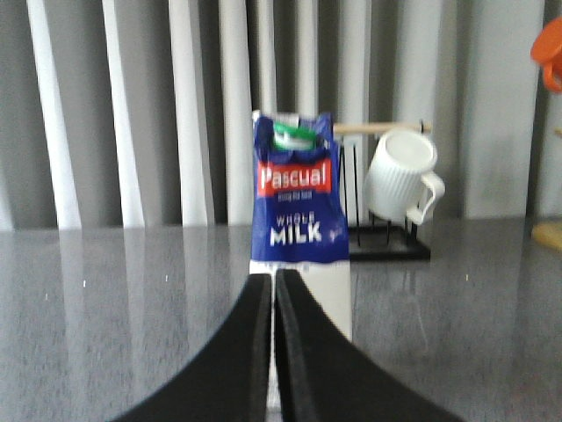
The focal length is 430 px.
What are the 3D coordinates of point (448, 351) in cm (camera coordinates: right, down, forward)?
(14.4, 13.7, 37.4)

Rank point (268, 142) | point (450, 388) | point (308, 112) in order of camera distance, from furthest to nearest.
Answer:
point (308, 112)
point (450, 388)
point (268, 142)

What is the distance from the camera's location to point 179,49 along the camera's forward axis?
0.717 meters

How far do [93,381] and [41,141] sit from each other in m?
0.583

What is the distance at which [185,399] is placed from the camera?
0.061 meters

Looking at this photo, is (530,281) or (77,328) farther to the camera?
(530,281)

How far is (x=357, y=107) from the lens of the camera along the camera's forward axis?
734 mm

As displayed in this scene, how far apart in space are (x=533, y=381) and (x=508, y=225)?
45.8cm

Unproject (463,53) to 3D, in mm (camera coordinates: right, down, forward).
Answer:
(319, -243, 762)

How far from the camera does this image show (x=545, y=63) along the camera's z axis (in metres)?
0.590

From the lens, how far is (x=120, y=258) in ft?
2.024

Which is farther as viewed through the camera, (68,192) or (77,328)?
(68,192)

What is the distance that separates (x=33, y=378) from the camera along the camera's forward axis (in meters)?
0.348

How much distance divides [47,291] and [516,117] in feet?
2.509

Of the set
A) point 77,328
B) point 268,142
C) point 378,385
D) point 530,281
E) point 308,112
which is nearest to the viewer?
point 378,385

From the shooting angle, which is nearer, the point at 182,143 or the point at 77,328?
the point at 77,328

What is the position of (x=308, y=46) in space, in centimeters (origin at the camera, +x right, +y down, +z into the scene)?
(4.4, -23.7, 70.4)

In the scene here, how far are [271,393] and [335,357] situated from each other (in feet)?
0.733

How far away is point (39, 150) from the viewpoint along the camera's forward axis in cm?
78.9

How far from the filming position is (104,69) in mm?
763

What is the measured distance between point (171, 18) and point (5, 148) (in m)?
0.372

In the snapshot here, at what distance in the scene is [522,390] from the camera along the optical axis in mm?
322

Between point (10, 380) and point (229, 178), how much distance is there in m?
0.466
